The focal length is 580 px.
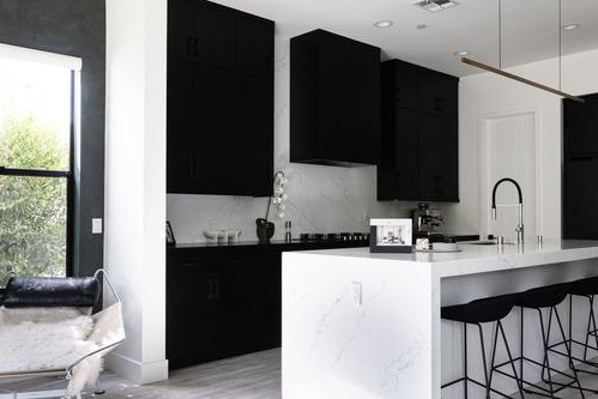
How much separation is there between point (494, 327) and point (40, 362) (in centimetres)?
258

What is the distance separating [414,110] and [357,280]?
4285 millimetres

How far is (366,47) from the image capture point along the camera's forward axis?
241 inches

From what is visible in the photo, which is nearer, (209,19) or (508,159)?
(209,19)

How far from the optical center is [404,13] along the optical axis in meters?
5.19

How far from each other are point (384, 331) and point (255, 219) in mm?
3054

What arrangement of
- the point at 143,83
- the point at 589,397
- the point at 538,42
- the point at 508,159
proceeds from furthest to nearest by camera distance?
1. the point at 508,159
2. the point at 538,42
3. the point at 143,83
4. the point at 589,397

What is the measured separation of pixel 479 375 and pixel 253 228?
9.64 ft

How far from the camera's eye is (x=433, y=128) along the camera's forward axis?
710cm

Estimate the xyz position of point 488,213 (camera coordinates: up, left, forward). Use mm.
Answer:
(-179, -2376, 7113)

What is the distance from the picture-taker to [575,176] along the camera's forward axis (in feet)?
20.6

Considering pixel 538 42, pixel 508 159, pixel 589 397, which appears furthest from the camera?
pixel 508 159

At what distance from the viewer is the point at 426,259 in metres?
2.82

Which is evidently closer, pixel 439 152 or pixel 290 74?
pixel 290 74

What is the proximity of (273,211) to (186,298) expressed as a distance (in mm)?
1590

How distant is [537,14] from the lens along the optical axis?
16.7ft

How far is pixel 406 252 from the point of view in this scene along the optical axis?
3.19 metres

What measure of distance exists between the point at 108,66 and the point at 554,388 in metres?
4.04

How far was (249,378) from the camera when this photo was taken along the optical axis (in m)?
4.20

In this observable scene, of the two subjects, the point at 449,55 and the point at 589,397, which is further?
the point at 449,55

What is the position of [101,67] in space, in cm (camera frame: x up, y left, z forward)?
(102, 152, 478)

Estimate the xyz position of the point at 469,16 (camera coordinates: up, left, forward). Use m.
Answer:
(1.65, -1.54, 5.19)

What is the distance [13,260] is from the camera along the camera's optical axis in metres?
4.46
